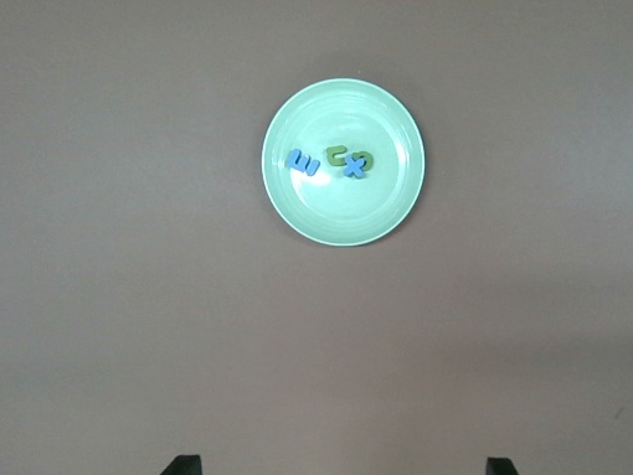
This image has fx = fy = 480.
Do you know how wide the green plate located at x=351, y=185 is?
roughly 19.8 cm

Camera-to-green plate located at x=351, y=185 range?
roughly 61.3 cm

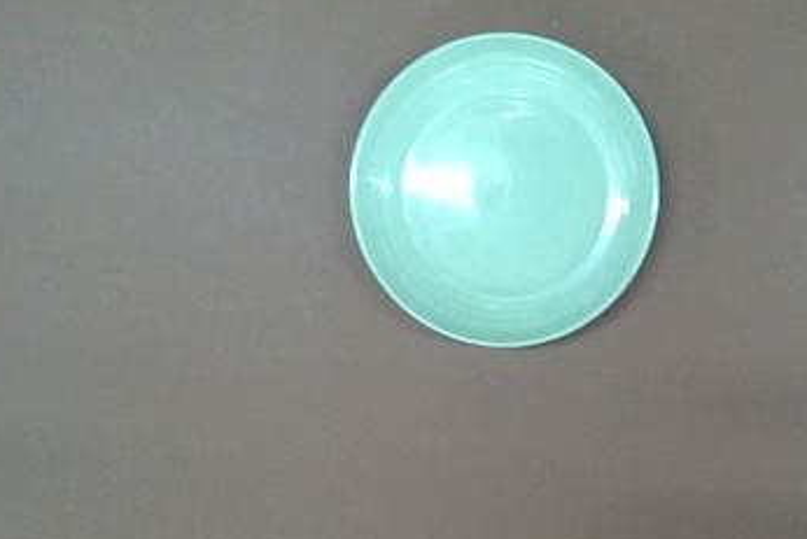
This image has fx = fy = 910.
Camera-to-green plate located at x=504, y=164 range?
roughly 60.3 cm

